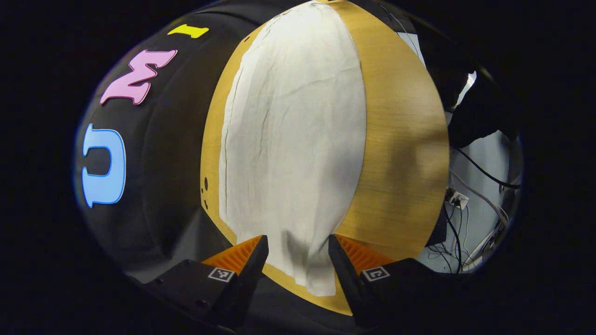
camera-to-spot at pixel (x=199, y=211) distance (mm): 608
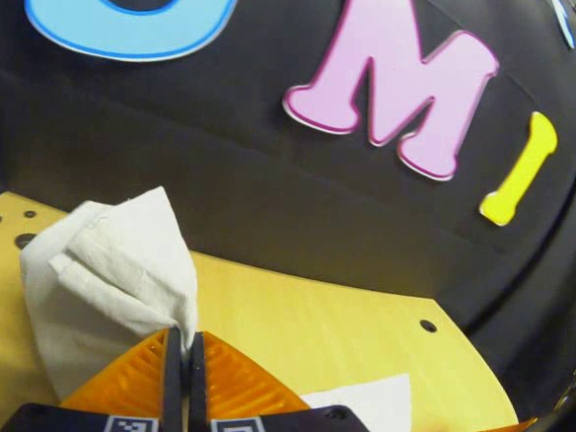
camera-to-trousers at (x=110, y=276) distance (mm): 134
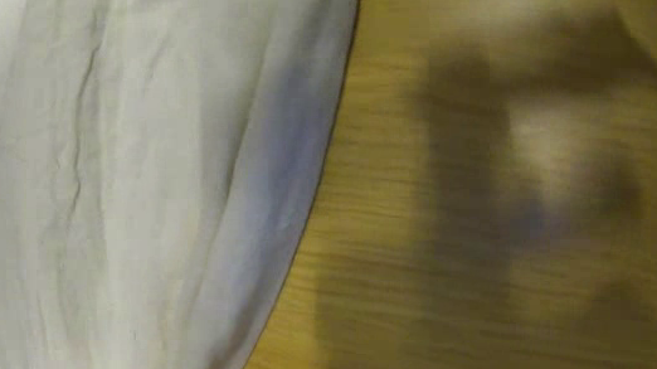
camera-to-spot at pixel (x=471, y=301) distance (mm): 97
